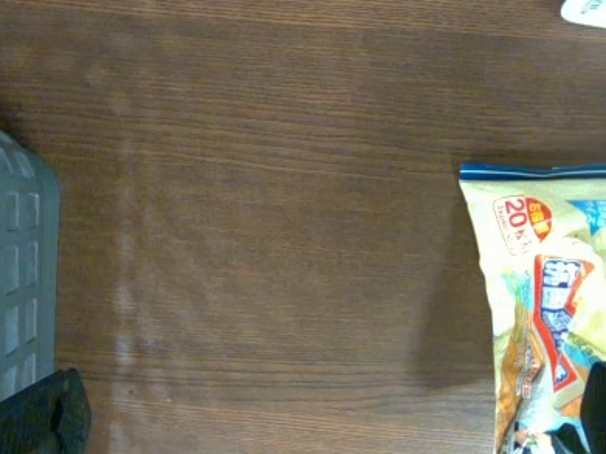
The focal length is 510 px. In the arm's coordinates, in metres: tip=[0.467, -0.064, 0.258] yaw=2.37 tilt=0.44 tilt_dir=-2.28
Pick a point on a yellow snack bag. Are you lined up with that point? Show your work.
Yellow snack bag: pixel (571, 222)
Spot straight below the gripper: (349, 256)
Offset right in the picture ~ 0.142 m
Offset up in the picture ~ 0.028 m
Picture right, in the arm's axes = (cos(yaw), sin(yaw)) = (cos(2.37), sin(2.37)) = (-0.717, 0.697)
Picture up, in the arm's axes = (-sin(yaw), cos(yaw)) = (-0.697, -0.717)
Move = offset right * picture right + offset up * picture up = 0.142 * (-0.717, 0.697) + 0.028 * (-0.697, -0.717) = (-0.121, 0.079) m
Goal = tip + move = (0.467, -0.064) + (-0.121, 0.079) = (0.346, 0.015) m
Length of the move = sqrt((-0.121)**2 + 0.079**2) = 0.145 m
Lined up (within 0.02 m)? 0.145 >= 0.02, so no
